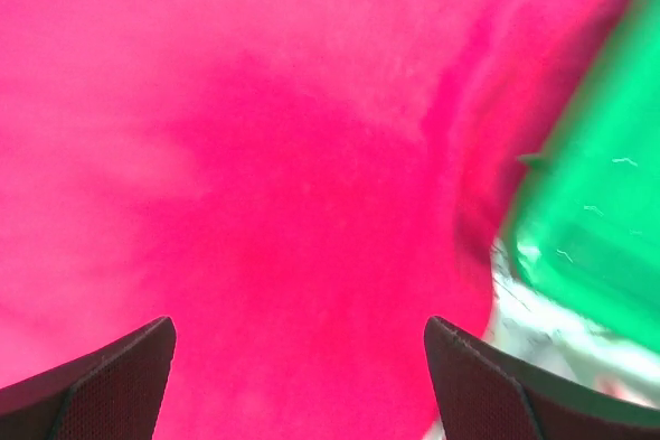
How far would my fingertips travel in a straight line to get to the red cloth @ (x=275, y=171) in cm? -> 10.1 centimetres.
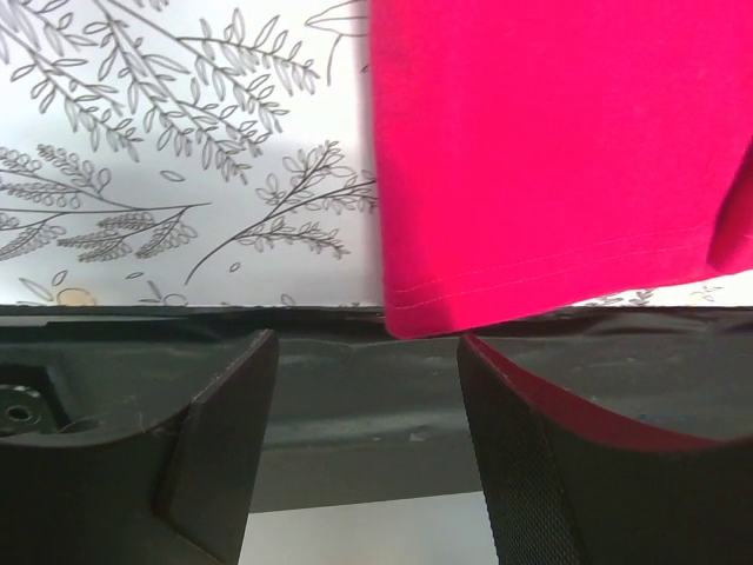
How far would my fingertips travel in a straight line to get to the cloth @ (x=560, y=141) in cm? -> 8.4 centimetres.
